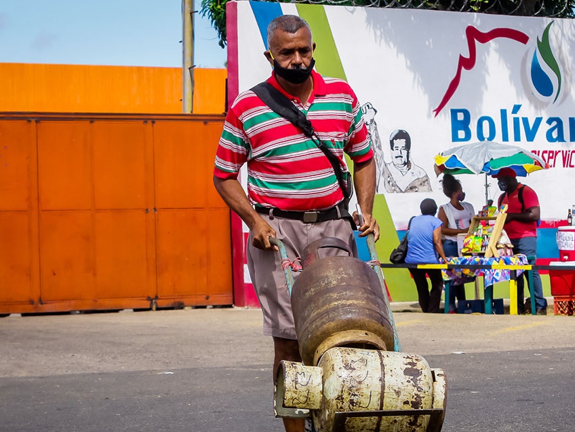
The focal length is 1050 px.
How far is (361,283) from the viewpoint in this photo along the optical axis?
410 centimetres

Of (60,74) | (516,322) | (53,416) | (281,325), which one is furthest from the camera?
(60,74)

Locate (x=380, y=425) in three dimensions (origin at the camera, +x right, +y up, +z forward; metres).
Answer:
(0.32, -0.73, 3.64)

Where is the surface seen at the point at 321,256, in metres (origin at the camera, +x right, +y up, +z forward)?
(0.14, -0.17, 4.40)

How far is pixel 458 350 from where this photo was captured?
364 inches

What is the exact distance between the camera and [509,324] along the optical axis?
1131cm

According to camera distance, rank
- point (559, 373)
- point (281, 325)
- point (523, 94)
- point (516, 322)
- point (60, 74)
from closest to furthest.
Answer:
point (281, 325)
point (559, 373)
point (516, 322)
point (523, 94)
point (60, 74)

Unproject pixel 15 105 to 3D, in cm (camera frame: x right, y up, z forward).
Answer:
(-778, 315, 3018)

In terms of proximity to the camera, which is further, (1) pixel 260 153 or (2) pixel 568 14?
(2) pixel 568 14

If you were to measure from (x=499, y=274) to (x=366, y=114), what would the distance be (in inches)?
111

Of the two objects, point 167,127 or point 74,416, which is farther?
point 167,127

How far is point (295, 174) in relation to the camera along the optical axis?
4567 mm

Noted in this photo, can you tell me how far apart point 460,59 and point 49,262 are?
606cm

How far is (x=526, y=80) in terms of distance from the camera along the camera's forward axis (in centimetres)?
1450

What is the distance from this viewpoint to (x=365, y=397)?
3.60 metres

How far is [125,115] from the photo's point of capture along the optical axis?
1315 centimetres

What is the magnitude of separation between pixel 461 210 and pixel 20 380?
24.7 feet

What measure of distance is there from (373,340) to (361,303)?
0.53 ft

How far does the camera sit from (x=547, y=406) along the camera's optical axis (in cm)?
619

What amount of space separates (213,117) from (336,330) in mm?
9608

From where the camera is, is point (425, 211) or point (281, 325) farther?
point (425, 211)

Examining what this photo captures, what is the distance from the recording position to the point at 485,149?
43.9 feet

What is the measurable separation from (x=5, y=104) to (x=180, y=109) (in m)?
5.02
